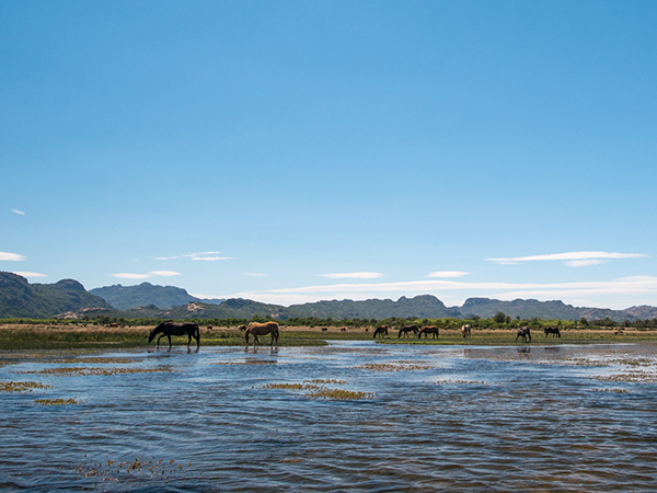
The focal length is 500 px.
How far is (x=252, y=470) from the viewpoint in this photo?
10.2 metres

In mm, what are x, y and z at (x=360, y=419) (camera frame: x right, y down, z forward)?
(991, 5264, 15194)

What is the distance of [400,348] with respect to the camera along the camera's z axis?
51945mm

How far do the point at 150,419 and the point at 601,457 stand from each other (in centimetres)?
1210

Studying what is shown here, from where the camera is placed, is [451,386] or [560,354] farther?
[560,354]

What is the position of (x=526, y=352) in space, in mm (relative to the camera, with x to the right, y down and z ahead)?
(18505, 9918, 46160)

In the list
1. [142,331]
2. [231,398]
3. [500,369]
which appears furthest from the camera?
[142,331]

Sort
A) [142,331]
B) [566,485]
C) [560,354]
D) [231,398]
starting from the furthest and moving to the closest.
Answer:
1. [142,331]
2. [560,354]
3. [231,398]
4. [566,485]

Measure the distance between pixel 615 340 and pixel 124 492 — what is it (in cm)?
7732

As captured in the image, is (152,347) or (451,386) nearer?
(451,386)

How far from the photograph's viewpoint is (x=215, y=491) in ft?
29.4

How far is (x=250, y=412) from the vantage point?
16.2m

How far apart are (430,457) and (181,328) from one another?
4111cm

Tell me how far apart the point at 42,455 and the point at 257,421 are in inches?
223

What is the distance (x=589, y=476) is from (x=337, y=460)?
16.7ft

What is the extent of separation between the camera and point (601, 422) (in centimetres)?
1480

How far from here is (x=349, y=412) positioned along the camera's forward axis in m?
16.1

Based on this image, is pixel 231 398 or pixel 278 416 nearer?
pixel 278 416

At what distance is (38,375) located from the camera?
2430 centimetres

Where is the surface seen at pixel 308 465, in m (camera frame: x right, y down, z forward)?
(-0.42, 4.60, 10.52)

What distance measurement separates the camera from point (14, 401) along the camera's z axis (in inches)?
677

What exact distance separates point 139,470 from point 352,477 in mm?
4302

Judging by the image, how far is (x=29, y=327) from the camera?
254 ft
